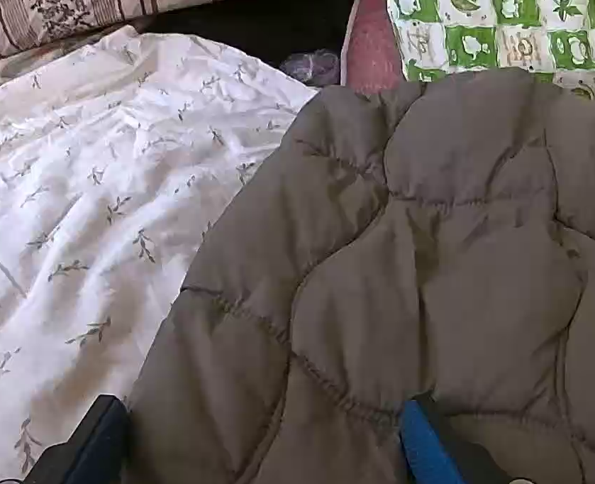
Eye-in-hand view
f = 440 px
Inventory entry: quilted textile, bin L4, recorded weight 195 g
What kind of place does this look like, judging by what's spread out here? It looks like a bed or similar sleeping area with bedding spread over it.
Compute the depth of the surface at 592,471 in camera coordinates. roughly 9.4 cm
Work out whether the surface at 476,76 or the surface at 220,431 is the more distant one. the surface at 476,76
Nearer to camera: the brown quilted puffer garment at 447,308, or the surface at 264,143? the brown quilted puffer garment at 447,308
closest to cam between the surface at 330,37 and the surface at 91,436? the surface at 91,436
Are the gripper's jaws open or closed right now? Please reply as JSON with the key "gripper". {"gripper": "open"}
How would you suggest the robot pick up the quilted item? Pinch a loose fold and lift gently.
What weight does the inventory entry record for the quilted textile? The recorded weight is 195 g.
